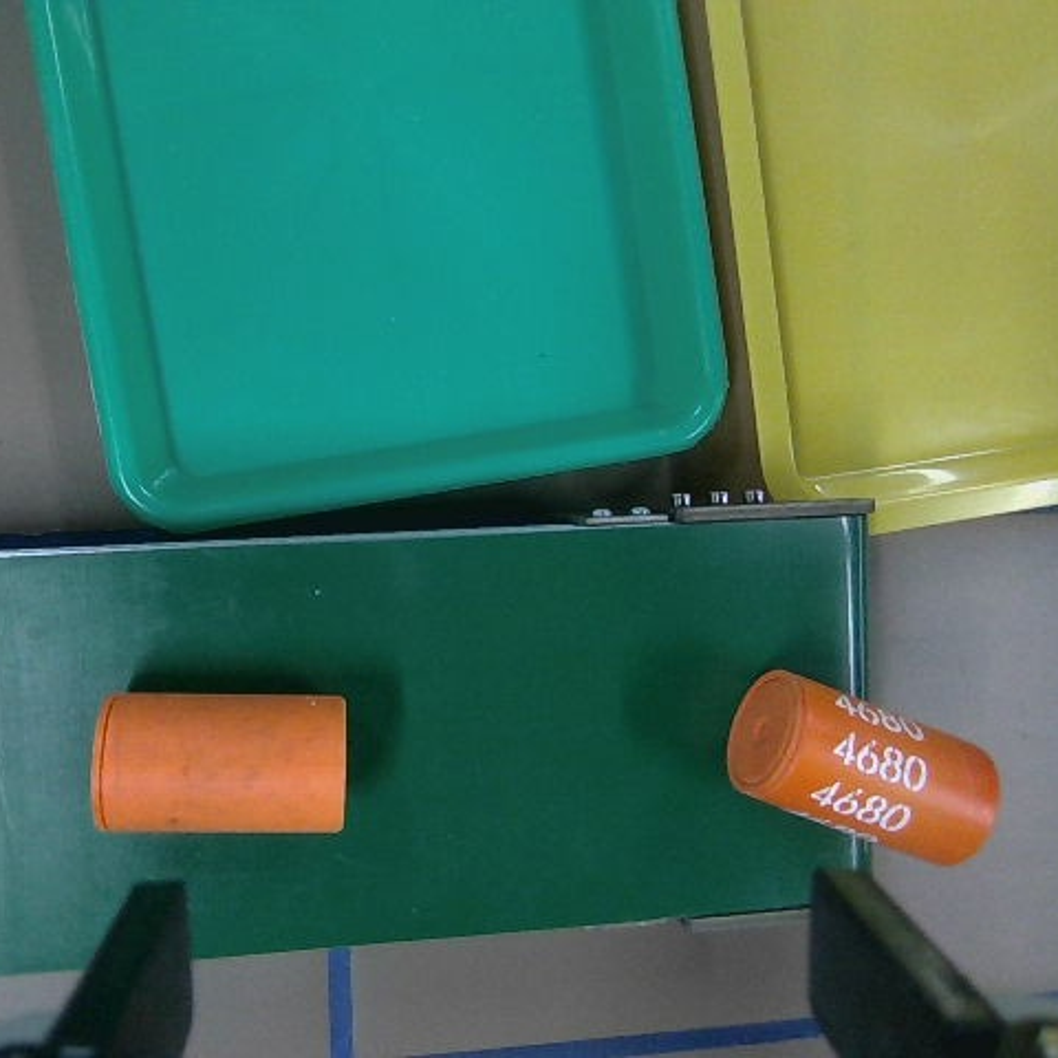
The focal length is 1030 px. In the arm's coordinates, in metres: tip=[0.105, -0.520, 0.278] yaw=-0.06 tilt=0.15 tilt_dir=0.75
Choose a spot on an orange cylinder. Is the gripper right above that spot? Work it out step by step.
Orange cylinder: pixel (832, 759)
Where the gripper would land: (389, 689)
Error right in the image ≈ 0.147 m
Error up in the image ≈ -0.023 m
Image right, in the arm's axes = (cos(yaw), sin(yaw)) = (cos(-0.06), sin(-0.06)) = (0.998, -0.060)
Image up, in the arm's axes = (-sin(yaw), cos(yaw)) = (0.060, 0.998)
Move = error right × image right + error up × image up = 0.147 × (0.998, -0.060) + (-0.023) × (0.060, 0.998) = (0.145, -0.032) m
New position = tip + move = (0.105, -0.520) + (0.145, -0.032) = (0.250, -0.552) m
Distance to move = √(0.145² + (-0.032)²) = 0.148 m
Lined up (within 0.02 m)? 0.148 ≥ 0.02, so no
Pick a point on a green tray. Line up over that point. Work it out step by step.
Green tray: pixel (391, 247)
Where the gripper would land: (389, 689)
Error right in the image ≈ 0.009 m
Error up in the image ≈ 0.175 m
Image right, in the arm's axes = (cos(yaw), sin(yaw)) = (cos(-0.06), sin(-0.06)) = (0.998, -0.060)
Image up, in the arm's axes = (-sin(yaw), cos(yaw)) = (0.060, 0.998)
Move = error right × image right + error up × image up = 0.009 × (0.998, -0.060) + 0.175 × (0.060, 0.998) = (0.019, 0.174) m
New position = tip + move = (0.105, -0.520) + (0.019, 0.174) = (0.124, -0.346) m
Distance to move = √(0.019² + 0.174²) = 0.175 m
Lined up before the move (within 0.02 m)? 0.175 ≥ 0.02, so no
